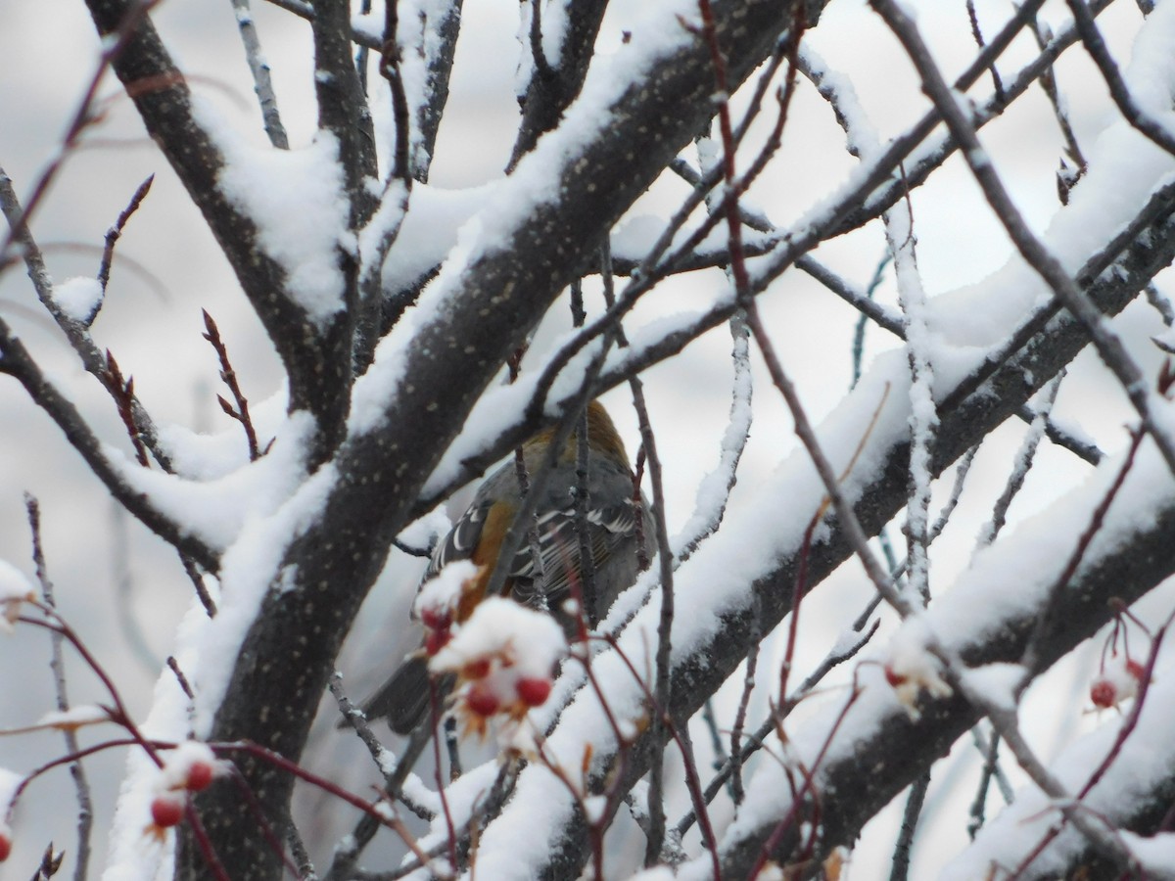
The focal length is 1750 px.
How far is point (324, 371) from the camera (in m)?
0.435
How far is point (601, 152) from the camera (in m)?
0.444
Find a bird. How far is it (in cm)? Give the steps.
Position in the image: (552, 544)
Edges: (369, 718), (628, 457)
Size in the image = √((628 − 369)² + (718 − 457)²) = 368 px
Real size ≈ 19.0 cm
Depth = focal length × real size / size in the image = 1750 × 19.0 / 368 = 90.4 cm
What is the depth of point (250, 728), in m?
0.423
